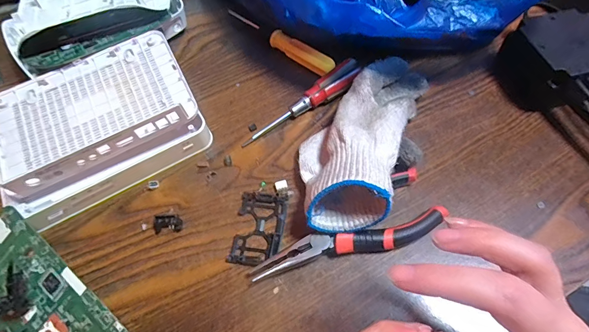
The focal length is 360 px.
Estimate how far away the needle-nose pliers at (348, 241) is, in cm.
28.1
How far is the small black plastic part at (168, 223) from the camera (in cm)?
30.0
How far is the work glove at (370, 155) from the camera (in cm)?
30.5
